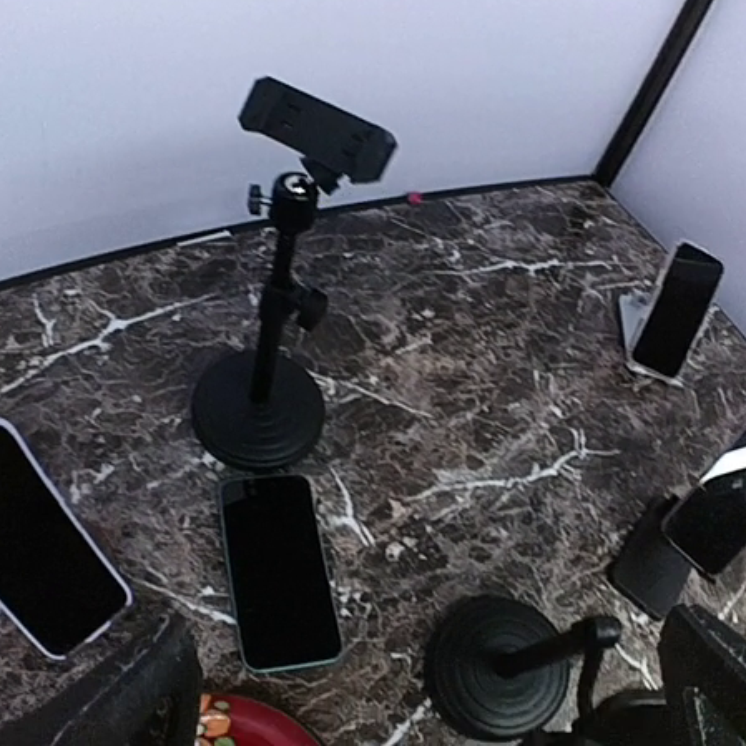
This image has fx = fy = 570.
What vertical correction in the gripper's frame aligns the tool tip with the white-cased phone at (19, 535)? Go 12.1 cm down.
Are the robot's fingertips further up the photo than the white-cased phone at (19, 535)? No.
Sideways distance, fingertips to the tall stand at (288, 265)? Probably 8.5 cm to the left.
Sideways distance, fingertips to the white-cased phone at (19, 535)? Probably 23.9 cm to the left.
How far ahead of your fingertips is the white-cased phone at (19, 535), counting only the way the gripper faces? Approx. 13.4 cm.
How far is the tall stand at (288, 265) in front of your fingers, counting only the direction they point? Still 27.1 cm.
